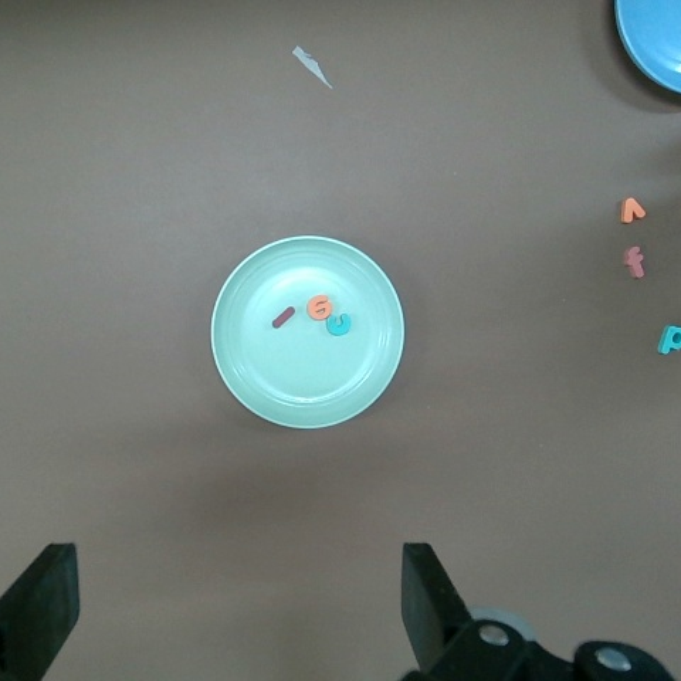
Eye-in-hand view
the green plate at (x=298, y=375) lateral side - Right
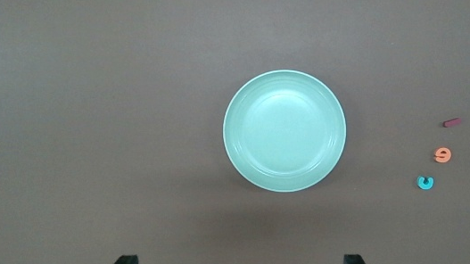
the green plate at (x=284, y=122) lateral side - Right
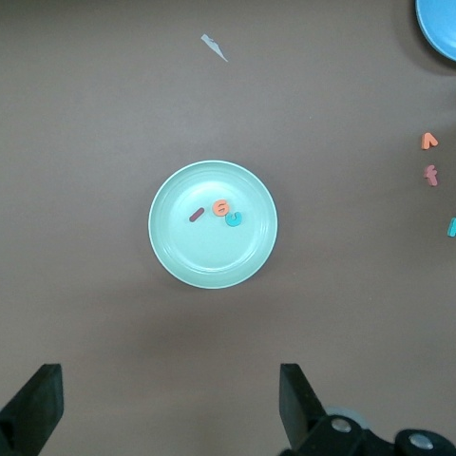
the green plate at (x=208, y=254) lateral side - Right
